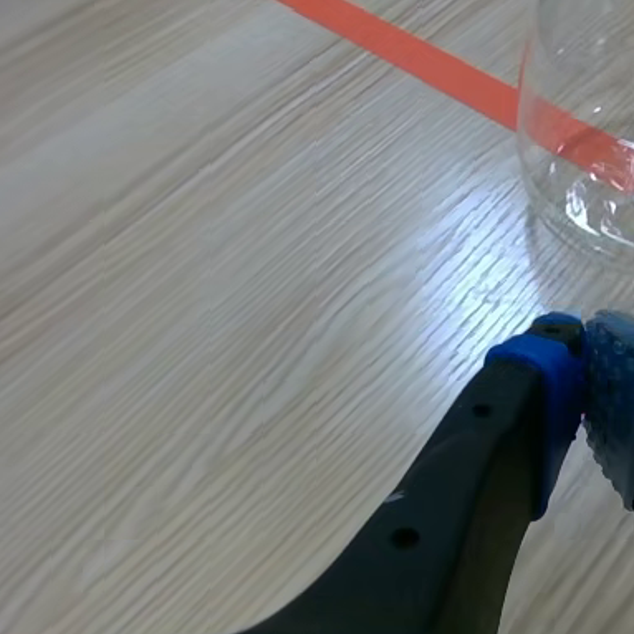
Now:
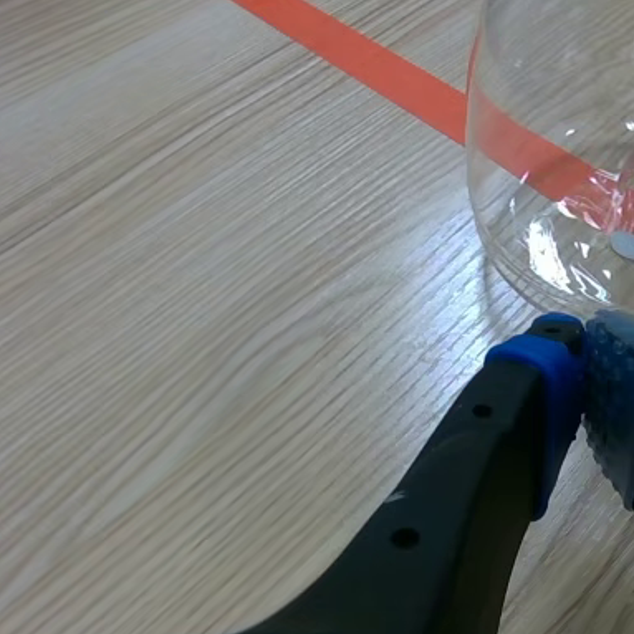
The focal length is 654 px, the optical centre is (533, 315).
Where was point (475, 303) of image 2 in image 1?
[525, 255]
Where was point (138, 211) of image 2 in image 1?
[230, 190]
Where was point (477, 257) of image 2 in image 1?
[523, 217]
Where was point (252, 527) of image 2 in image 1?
[364, 435]
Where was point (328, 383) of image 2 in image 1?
[411, 322]
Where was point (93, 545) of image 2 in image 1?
[239, 454]
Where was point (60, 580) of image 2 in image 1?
[217, 480]
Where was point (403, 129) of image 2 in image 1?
[449, 112]
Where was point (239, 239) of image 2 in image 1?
[320, 210]
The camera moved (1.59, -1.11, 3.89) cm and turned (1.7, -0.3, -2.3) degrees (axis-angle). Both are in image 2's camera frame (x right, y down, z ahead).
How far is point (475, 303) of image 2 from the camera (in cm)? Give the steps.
Match in image 1: (525, 255)
Lens distortion: small
Corrected for the turn = (525, 255) rotated by (-1.7, 0.3, 2.3) degrees = (530, 274)
Parallax in x = 530 - 475 = 55 px
Pixels from centre = 530 - 533 = -3 px
Depth = (focal length * move right - pixels from centre * move ahead) / parallax = (654 * 1.59 - (-3) * 3.89) / 55 = (1039.86 - (-11.67)) / 55 = 1051.53 / 55 = 19.1 cm
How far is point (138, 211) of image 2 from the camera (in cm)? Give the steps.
Match in image 1: (230, 190)
Lens distortion: small
Corrected for the turn = (230, 190) rotated by (-1.7, 0.3, 2.3) degrees = (241, 198)
Parallax in x = 241 - 138 = 103 px
Pixels from centre = 241 - 533 = -292 px
Depth = (focal length * move right - pixels from centre * move ahead) / parallax = (654 * 1.59 - (-292) * 3.89) / 103 = (1039.86 - (-1135.88)) / 103 = 2175.74 / 103 = 21.1 cm
